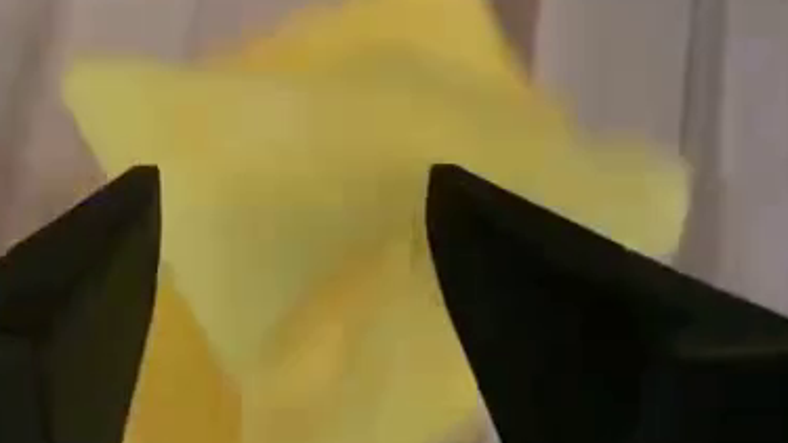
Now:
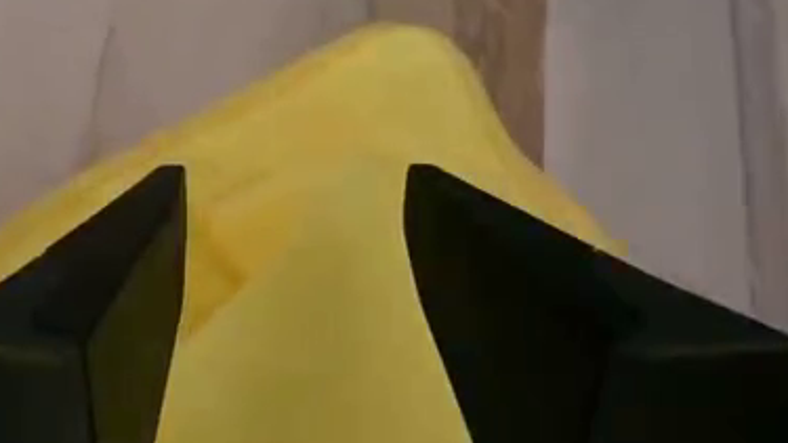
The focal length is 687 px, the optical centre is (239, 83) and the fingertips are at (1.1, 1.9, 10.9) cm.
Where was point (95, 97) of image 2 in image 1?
[197, 10]
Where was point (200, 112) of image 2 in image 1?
[275, 30]
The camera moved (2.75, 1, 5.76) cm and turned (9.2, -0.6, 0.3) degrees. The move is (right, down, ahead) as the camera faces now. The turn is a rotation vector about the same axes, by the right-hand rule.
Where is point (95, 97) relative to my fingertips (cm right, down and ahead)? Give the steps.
In image 1: (197, 10)
Lens distortion: small
Without the rotation = (197, 10) rotated by (-9.2, 0.6, -0.3) degrees = (204, 121)
Parallax in x = 204 - 95 = 109 px
Pixels from centre = 204 - 239 = -35 px
Depth = (focal length * move right - pixels from centre * move ahead) / parallax = (687 * 2.75 - (-35) * 5.76) / 109 = (1889.25 - (-201.6)) / 109 = 2090.85 / 109 = 19.2 cm
Right of the camera = (x - centre x) * depth / focal length = (95 - 239) * 19.2 / 687 = -4.0 cm
Down from the camera = (y - centre y) * depth / focal length = (97 - 83) * 19.2 / 687 = 0.4 cm
From the fingertips = (right, down, depth) - fingertips = (-4.0, 0.4, 19.2) - (1.1, 1.9, 10.9) = (-5.1, -1.5, 8.3) cm
Between the fingers? no
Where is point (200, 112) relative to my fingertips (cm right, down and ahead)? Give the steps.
In image 1: (275, 30)
Lens distortion: small
Without the rotation = (275, 30) rotated by (-9.2, 0.6, -0.3) degrees = (282, 140)
Parallax in x = 282 - 200 = 82 px
Pixels from centre = 282 - 239 = 43 px
Depth = (focal length * move right - pixels from centre * move ahead) / parallax = (687 * 2.75 - 43 * 5.76) / 82 = (1889.25 - 247.68) / 82 = 1641.57 / 82 = 20.0 cm
Right of the camera = (x - centre x) * depth / focal length = (200 - 239) * 20.0 / 687 = -1.1 cm
Down from the camera = (y - centre y) * depth / focal length = (112 - 83) * 20.0 / 687 = 0.8 cm
From the fingertips = (right, down, depth) - fingertips = (-1.1, 0.8, 20.0) - (1.1, 1.9, 10.9) = (-2.2, -1.1, 9.1) cm
Between the fingers? no
